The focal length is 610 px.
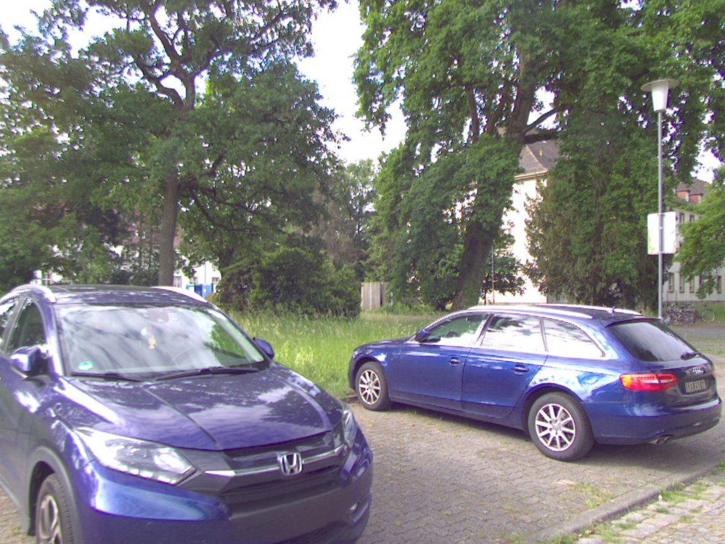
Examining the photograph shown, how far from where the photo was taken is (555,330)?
739 centimetres

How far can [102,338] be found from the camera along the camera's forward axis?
5411mm

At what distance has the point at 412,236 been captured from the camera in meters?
26.2

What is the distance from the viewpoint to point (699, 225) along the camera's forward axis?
51.0 m

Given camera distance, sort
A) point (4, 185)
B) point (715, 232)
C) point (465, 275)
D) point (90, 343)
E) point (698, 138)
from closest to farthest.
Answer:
point (90, 343) < point (465, 275) < point (698, 138) < point (4, 185) < point (715, 232)

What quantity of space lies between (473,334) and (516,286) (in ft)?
139

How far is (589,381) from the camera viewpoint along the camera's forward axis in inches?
229

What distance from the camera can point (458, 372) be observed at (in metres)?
7.02

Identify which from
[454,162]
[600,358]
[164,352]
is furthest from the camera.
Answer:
[454,162]

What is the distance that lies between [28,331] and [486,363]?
4524 mm

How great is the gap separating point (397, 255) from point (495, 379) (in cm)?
2001

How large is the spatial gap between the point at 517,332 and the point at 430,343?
1.03 meters

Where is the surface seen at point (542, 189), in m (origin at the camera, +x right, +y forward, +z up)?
(12.91, 44.95, 5.68)

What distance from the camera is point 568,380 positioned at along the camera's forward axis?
19.6 feet

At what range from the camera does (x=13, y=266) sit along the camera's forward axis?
4391 cm

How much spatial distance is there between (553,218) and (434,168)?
25.1 meters

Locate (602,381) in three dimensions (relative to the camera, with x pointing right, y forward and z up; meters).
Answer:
(2.18, 5.68, -0.96)

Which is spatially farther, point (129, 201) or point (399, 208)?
point (399, 208)

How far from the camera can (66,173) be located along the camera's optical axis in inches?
837

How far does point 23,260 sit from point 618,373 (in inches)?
1749

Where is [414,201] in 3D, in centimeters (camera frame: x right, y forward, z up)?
(198, 2385, 261)

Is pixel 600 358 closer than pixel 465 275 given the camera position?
Yes

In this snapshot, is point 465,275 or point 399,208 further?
point 399,208
